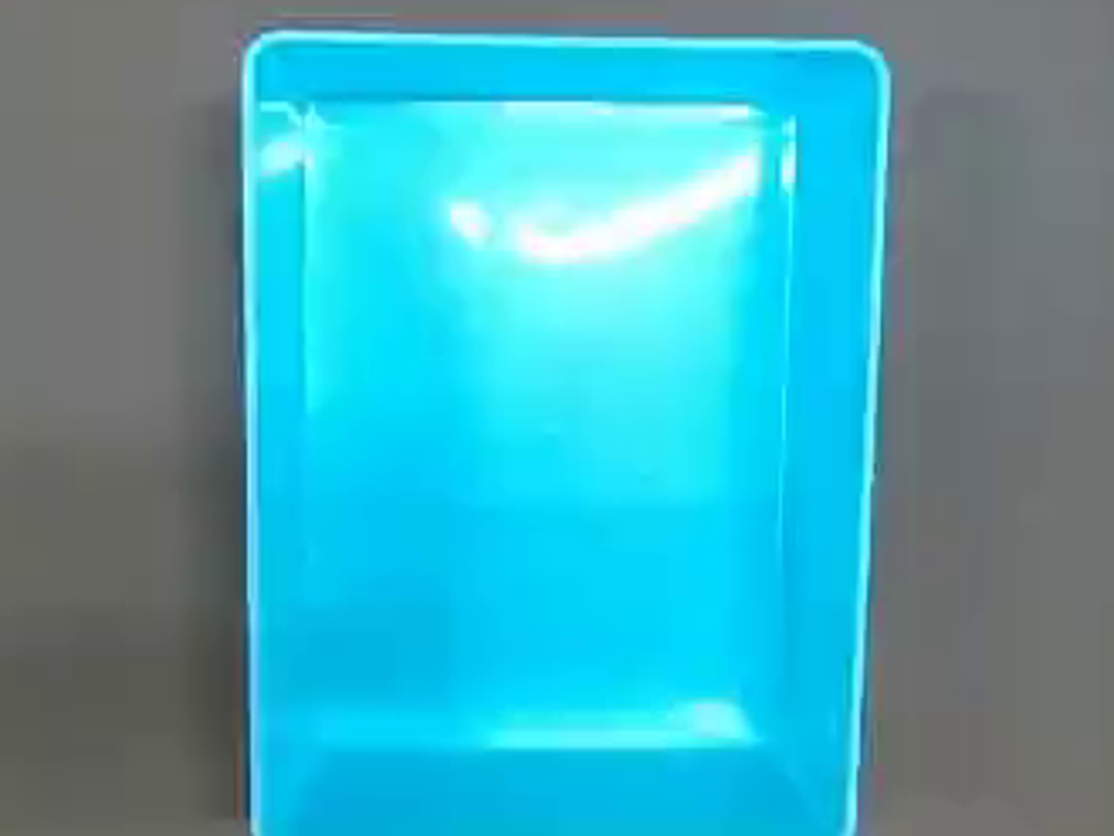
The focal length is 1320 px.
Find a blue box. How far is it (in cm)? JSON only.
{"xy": [557, 445], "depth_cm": 59.9}
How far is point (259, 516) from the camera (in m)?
0.520
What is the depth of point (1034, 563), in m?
0.610
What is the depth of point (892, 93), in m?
0.584
